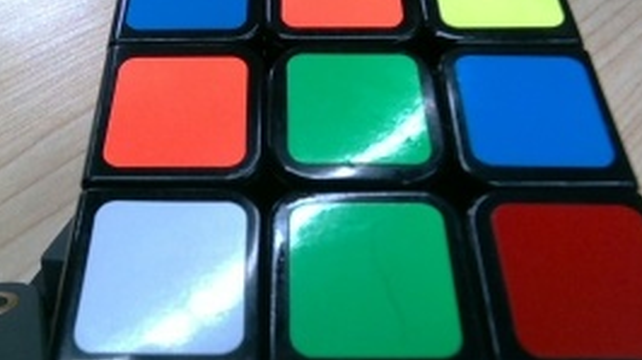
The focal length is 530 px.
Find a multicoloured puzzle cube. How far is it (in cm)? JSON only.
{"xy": [353, 148], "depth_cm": 5.8}
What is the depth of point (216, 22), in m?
0.07
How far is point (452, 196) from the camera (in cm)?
6.0
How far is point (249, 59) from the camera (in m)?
0.06
